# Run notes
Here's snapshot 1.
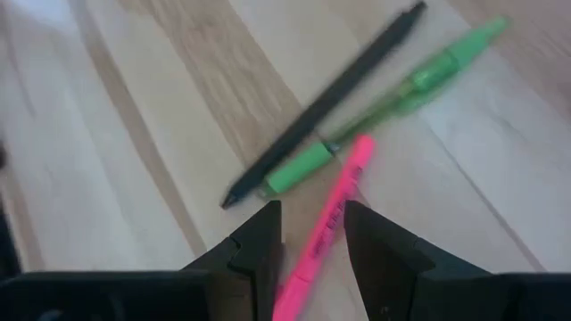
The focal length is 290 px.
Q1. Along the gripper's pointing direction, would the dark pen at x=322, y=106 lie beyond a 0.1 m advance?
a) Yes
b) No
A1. b)

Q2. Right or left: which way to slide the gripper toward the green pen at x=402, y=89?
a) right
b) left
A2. a)

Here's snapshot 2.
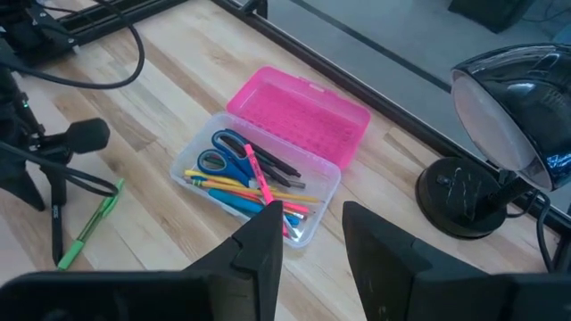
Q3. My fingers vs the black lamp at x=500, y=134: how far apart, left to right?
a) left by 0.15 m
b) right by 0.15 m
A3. b)

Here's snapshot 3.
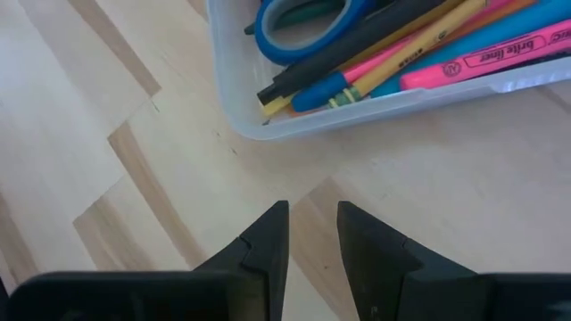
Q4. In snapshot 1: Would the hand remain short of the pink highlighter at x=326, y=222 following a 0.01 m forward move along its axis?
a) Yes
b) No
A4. a)

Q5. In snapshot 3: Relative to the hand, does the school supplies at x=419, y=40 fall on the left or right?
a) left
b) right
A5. b)

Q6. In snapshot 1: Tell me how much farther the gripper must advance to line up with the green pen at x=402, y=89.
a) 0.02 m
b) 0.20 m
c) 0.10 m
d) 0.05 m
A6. d)

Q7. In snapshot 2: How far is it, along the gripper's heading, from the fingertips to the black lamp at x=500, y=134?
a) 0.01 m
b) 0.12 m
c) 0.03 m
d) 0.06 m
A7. b)

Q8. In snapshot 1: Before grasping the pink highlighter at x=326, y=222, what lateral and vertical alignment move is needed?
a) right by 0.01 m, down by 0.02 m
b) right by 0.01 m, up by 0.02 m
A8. a)

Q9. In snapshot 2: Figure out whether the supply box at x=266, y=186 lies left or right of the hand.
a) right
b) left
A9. b)

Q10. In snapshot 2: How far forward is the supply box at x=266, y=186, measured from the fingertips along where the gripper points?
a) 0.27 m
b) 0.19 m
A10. a)

